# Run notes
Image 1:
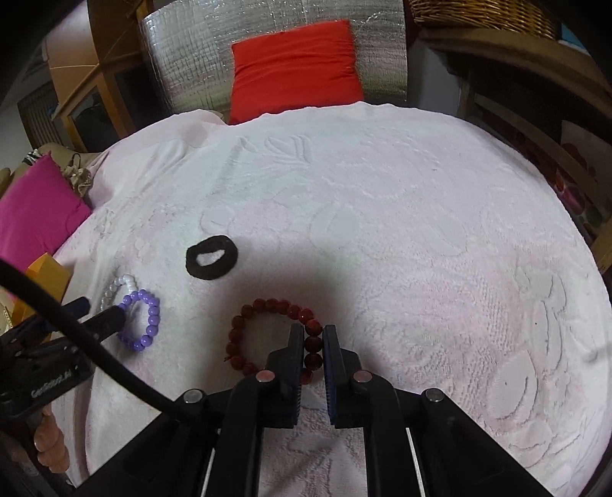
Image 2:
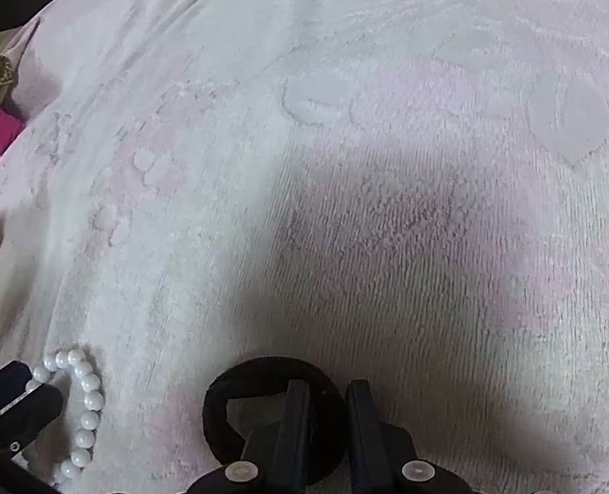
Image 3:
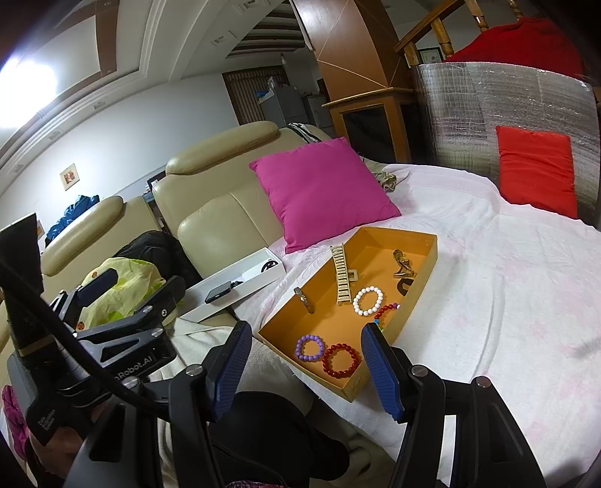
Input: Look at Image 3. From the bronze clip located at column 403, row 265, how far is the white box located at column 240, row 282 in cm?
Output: That's roughly 42.8 cm.
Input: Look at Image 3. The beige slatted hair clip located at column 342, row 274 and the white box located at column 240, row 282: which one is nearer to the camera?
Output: It's the beige slatted hair clip.
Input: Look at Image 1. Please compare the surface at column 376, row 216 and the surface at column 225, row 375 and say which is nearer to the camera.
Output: The surface at column 225, row 375 sits closer.
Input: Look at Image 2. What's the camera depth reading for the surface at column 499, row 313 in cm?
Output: Looks like 11.6 cm.
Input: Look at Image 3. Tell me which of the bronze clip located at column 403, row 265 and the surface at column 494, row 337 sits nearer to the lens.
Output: I'd say the surface at column 494, row 337.
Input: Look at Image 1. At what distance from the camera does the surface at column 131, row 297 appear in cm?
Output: 16.9 cm or so.
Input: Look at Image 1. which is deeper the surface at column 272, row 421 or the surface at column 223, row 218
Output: The surface at column 223, row 218 is the more distant one.
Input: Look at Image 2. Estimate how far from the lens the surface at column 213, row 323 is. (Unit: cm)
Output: Maybe 15.7 cm.
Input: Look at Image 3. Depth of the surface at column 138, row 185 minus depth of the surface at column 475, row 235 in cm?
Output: By about 250.6 cm.
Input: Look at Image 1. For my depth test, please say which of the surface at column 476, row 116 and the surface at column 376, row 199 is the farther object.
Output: It's the surface at column 476, row 116.
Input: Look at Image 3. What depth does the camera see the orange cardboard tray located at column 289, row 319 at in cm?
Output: It's about 44.6 cm away.
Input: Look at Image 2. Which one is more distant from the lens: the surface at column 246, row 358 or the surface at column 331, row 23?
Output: That would be the surface at column 331, row 23.
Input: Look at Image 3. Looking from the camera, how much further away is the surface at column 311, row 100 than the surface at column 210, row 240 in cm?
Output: Roughly 324.6 cm farther from the camera.
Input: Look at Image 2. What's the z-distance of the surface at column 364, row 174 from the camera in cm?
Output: Somewhere near 16.1 cm.
